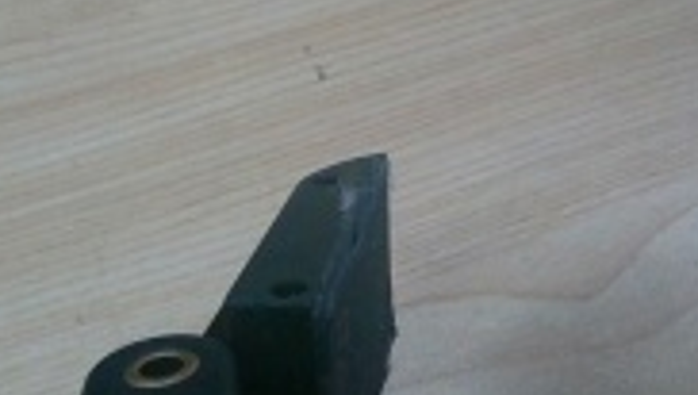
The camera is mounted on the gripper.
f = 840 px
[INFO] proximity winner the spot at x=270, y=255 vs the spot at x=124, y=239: spot at x=270, y=255
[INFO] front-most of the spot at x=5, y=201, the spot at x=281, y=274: spot at x=281, y=274
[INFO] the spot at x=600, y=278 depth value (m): 0.140
